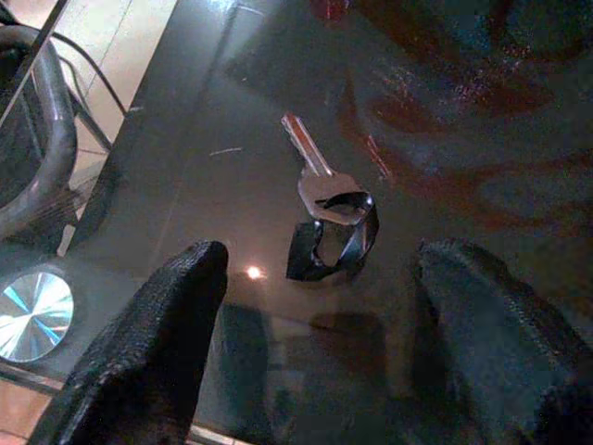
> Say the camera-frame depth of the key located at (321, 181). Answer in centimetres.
Around 11.3 cm.
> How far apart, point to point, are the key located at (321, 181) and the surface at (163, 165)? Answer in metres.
About 0.061 m.
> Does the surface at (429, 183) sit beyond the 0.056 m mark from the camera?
Yes
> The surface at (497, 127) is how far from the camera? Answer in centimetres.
About 13.6 cm.
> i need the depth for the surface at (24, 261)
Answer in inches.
The depth is 4.7 in.
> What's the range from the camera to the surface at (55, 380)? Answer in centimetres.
Somewhere near 10.4 cm.
